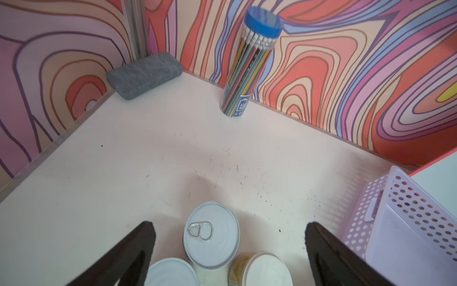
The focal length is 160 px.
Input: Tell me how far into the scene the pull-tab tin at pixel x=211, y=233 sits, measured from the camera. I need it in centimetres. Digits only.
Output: 21.0
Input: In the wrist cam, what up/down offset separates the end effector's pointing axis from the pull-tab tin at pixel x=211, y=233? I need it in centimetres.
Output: down 10.9
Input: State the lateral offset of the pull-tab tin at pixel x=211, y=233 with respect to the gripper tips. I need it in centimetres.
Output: left 2.3
